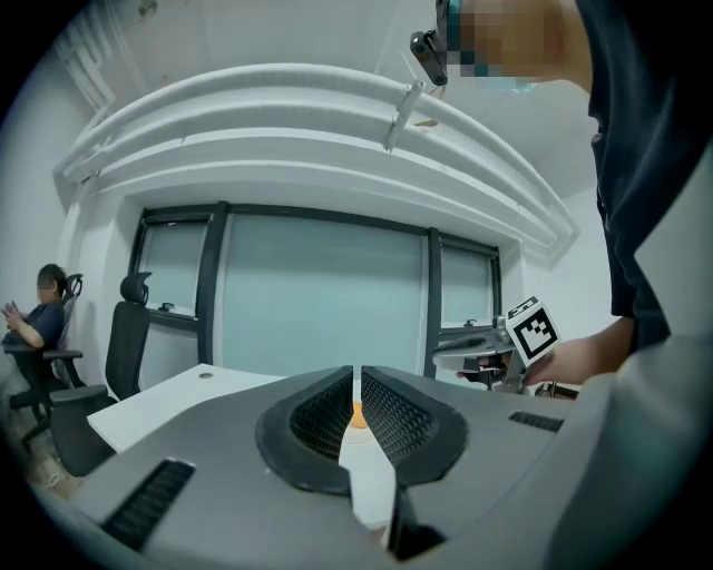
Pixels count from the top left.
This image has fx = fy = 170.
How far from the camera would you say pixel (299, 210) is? roughly 1156 mm
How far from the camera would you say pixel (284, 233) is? roughly 1168 mm
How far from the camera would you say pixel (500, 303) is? roughly 1504 mm
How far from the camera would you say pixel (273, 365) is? roughly 1061 mm
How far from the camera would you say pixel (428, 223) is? roughly 1294 mm
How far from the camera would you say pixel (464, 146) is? roughly 759 mm
